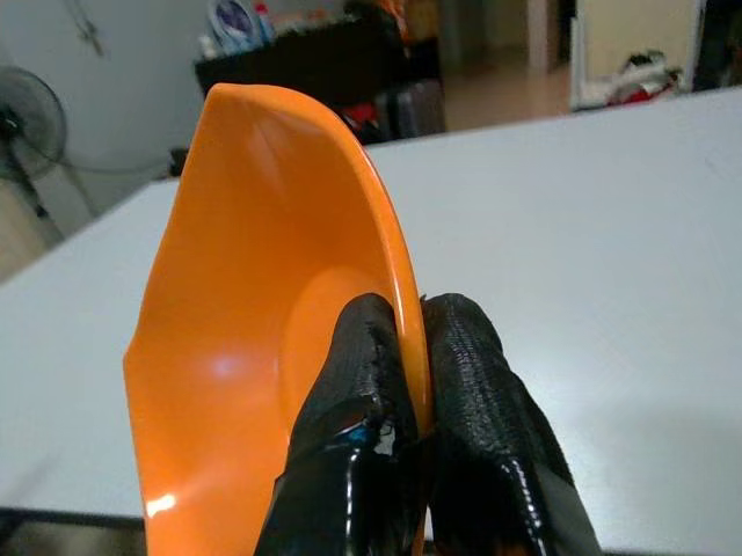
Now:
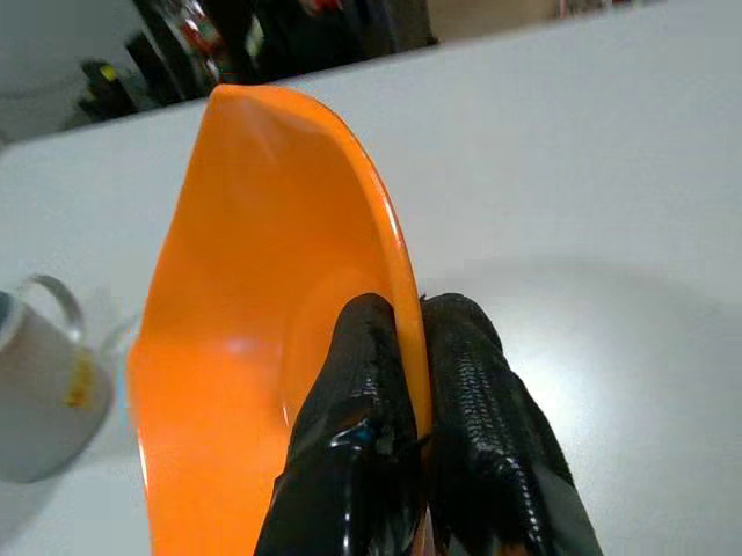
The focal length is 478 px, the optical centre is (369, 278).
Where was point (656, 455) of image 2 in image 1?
[561, 261]
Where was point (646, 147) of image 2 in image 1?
[576, 166]
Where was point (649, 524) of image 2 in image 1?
[555, 278]
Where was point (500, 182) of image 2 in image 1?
[494, 182]
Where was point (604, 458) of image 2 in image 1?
[538, 264]
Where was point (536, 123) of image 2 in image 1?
[517, 159]
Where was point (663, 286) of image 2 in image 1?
[575, 213]
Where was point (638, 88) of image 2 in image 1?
[577, 144]
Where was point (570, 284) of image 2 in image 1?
[529, 215]
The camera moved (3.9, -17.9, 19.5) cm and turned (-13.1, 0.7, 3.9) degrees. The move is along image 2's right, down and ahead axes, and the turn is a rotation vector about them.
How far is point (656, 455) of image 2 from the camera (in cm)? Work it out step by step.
Match in image 1: (561, 261)
Lens distortion: small
Without the rotation = (561, 261) rotated by (13.1, -0.7, -3.9) degrees = (556, 136)
Shift in y = 136 - 455 = -319 px
Pixels from centre = 136 - 278 = -142 px
Depth = (focal length * move down - pixels from centre * move ahead) / shift = (478 * (-17.9) - (-142) * 19.5) / (-319) = (-8556.2 - (-2769)) / (-319) = -5787.2 / (-319) = 18.1 cm
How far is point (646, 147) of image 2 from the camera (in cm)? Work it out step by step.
Match in image 1: (576, 166)
Lens distortion: small
Without the rotation = (576, 166) rotated by (13.1, -0.7, -3.9) degrees = (575, 27)
Shift in y = 27 - 147 = -120 px
Pixels from centre = 27 - 278 = -251 px
Depth = (focal length * move down - pixels from centre * move ahead) / shift = (478 * (-17.9) - (-251) * 19.5) / (-120) = (-8556.2 - (-4894.5)) / (-120) = -3661.7 / (-120) = 30.5 cm
